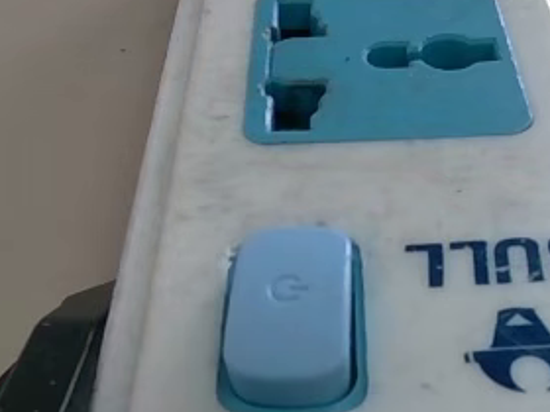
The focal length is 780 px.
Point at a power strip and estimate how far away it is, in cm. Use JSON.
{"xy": [419, 399], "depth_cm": 6.3}
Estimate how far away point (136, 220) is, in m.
0.080
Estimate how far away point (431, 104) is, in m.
0.088
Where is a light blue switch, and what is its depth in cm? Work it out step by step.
Location: (289, 310)
Endpoints: (227, 317), (352, 319)
Size in pixels = sqrt((352 - 227)**2 + (319 - 317)**2) = 125 px
Actual size ~ 1.1 cm
Distance = focal length * actual size / size in pixels = 780 * 1.1 / 125 = 6.9 cm
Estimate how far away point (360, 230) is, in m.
0.075
